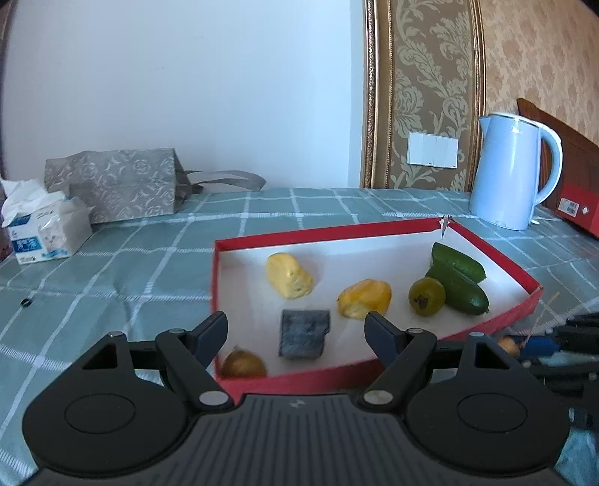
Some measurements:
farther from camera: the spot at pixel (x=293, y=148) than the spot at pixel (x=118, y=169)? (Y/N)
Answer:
Y.
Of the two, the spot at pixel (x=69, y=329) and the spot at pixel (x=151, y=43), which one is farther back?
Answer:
The spot at pixel (x=151, y=43).
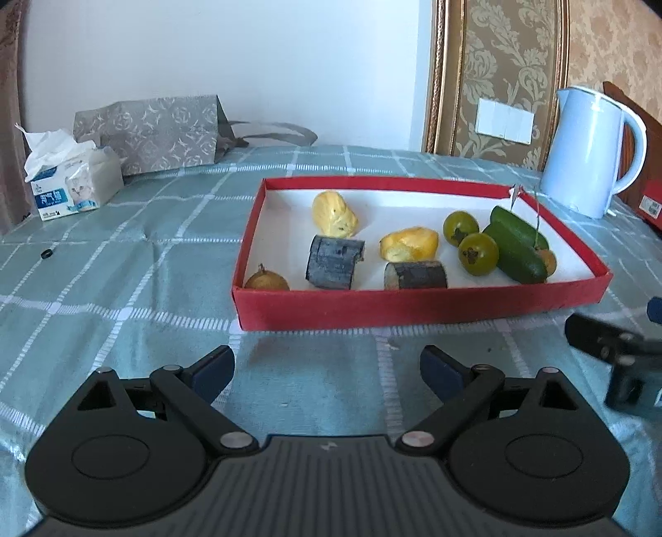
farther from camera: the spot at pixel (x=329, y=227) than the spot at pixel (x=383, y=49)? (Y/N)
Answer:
N.
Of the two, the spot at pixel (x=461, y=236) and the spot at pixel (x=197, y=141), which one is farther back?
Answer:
The spot at pixel (x=197, y=141).
